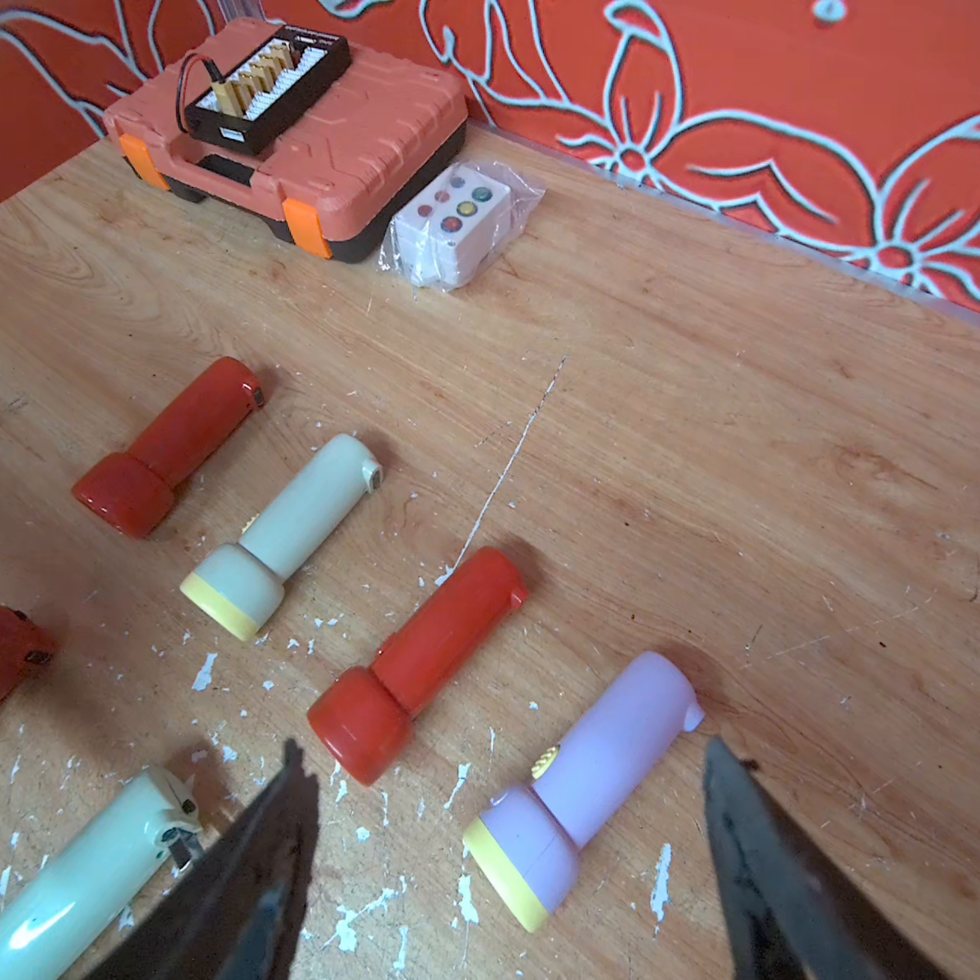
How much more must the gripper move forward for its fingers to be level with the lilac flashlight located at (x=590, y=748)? 11 cm
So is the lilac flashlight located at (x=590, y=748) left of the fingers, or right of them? right
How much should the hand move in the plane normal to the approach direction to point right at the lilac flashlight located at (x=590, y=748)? 4 cm to the right, 13 cm down
